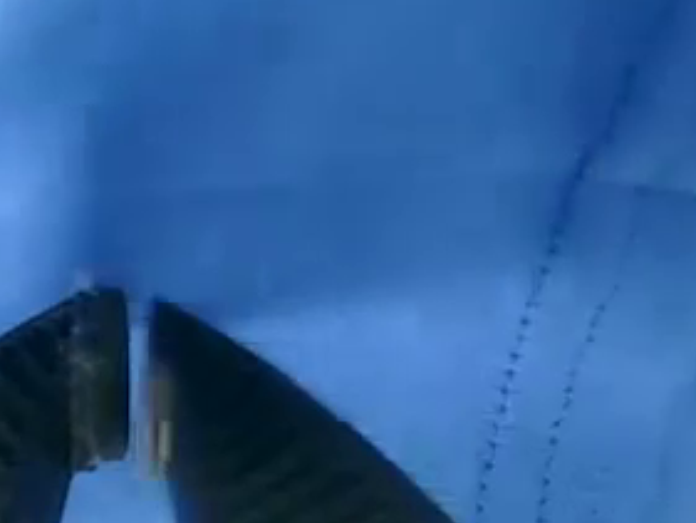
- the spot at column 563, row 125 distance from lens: 6 in
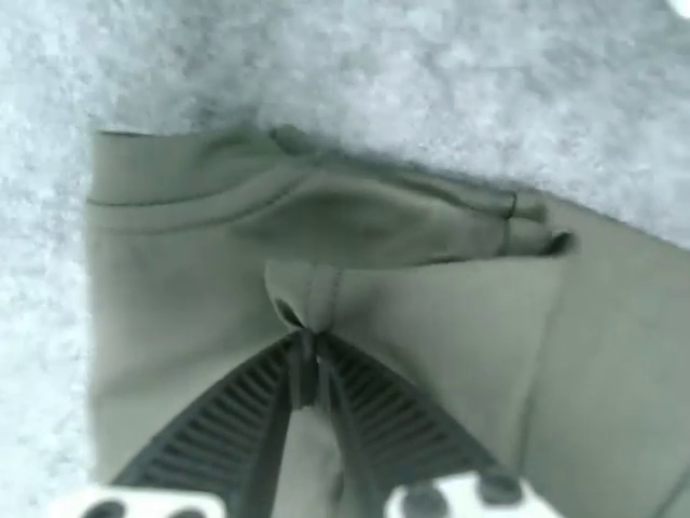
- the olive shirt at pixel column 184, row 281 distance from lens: 5 in
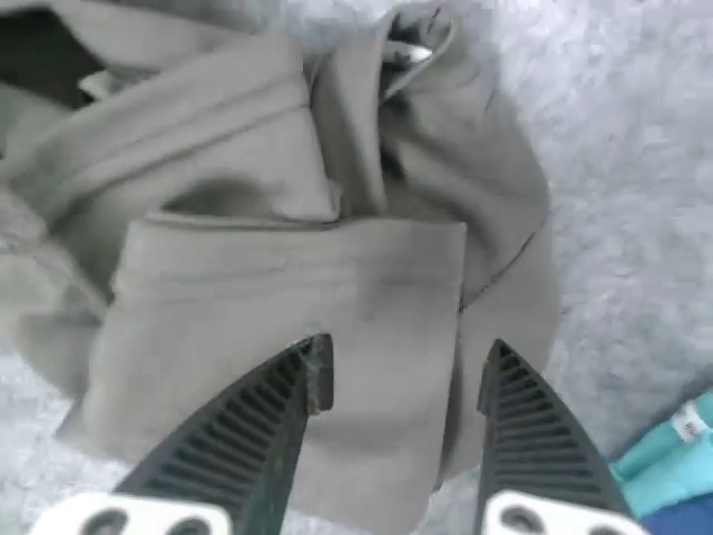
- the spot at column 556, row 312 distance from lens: 7 in
